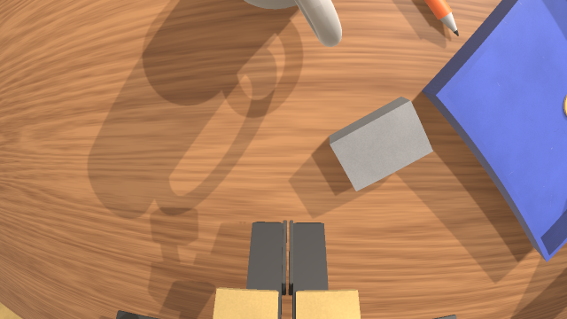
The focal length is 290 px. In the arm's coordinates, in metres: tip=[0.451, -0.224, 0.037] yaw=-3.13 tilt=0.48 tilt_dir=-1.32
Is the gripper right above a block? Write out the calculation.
Block: at (380, 143)
Spot straight below the gripper: (301, 171)
Offset right in the picture ≈ 0.047 m
Offset up in the picture ≈ 0.028 m
Picture right, in the arm's axes = (cos(yaw), sin(yaw)) = (cos(-3.13), sin(-3.13)) = (-1.000, -0.012)
Picture up, in the arm's axes = (-sin(yaw), cos(yaw)) = (0.012, -1.000)
Move = offset right * picture right + offset up * picture up = 0.047 * (-1.000, -0.012) + 0.028 * (0.012, -1.000) = (-0.047, -0.029) m
Target = tip + move = (0.451, -0.224) + (-0.047, -0.029) = (0.404, -0.253) m
Distance to move = sqrt((-0.047)^2 + (-0.029)^2) = 0.055 m
Lined up (within 0.02 m)? 0.055 >= 0.02, so no
